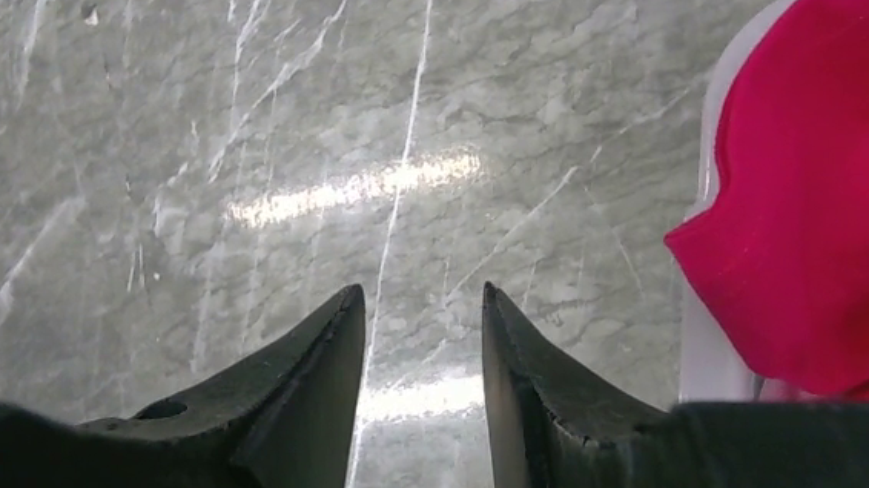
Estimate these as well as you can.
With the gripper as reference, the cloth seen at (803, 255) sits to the right.
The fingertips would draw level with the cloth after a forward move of 1.7 centimeters.
